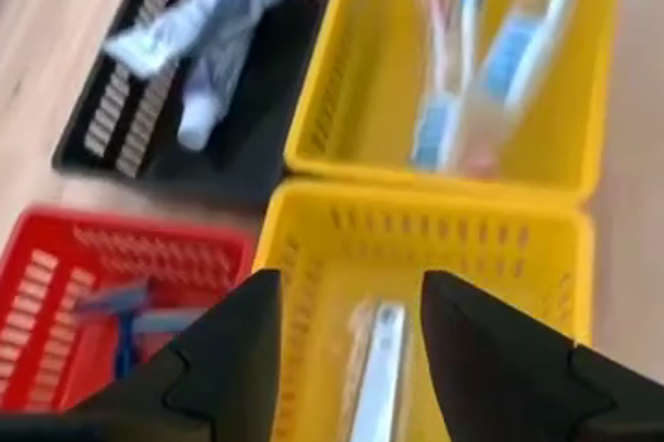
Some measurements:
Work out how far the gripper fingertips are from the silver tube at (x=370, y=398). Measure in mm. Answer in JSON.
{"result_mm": 140}
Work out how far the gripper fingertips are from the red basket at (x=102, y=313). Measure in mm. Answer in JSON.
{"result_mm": 202}
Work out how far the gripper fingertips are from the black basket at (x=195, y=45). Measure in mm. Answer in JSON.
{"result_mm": 214}
